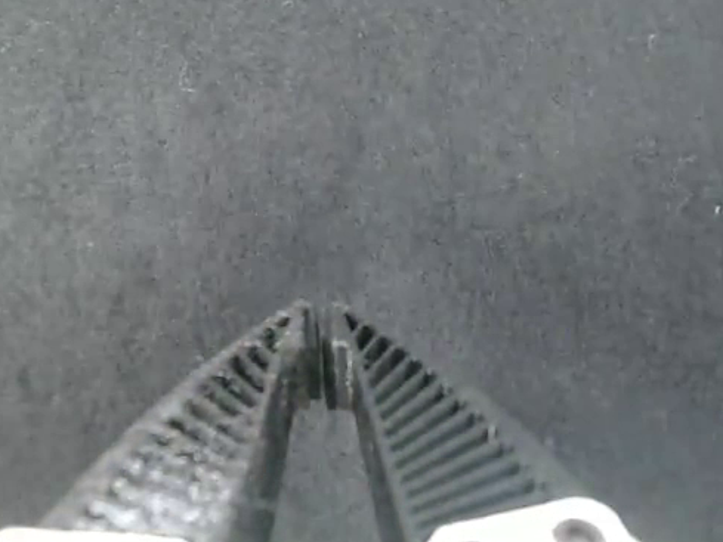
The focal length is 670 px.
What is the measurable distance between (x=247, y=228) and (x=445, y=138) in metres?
0.059

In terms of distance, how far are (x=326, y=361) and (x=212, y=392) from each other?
2.8cm

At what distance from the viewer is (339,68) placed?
0.610 feet

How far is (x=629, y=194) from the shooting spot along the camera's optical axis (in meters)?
0.173

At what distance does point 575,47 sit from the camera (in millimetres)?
179

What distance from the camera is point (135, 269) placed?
18.4cm

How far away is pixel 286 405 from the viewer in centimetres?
11.3

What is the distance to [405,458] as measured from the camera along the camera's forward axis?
9.5cm

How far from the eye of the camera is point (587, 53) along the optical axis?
179 millimetres

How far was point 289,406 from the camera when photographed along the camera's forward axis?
115 millimetres

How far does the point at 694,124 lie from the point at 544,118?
3.8 centimetres

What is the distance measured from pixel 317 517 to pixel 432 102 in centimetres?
11.2

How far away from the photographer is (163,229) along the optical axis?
0.184 metres

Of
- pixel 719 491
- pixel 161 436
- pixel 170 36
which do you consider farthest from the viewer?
pixel 170 36

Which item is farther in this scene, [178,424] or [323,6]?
[323,6]

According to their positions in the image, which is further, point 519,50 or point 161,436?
point 519,50

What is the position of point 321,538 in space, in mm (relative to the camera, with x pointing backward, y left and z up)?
(-169, 10, -65)

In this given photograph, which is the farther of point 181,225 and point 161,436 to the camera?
point 181,225

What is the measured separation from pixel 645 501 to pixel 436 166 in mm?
97

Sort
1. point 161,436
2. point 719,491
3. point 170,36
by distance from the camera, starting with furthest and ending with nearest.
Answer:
point 170,36
point 719,491
point 161,436

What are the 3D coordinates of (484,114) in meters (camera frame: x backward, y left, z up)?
(-0.180, -0.033, 0.042)

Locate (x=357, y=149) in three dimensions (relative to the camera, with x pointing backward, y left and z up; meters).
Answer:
(-0.182, 0.001, 0.033)
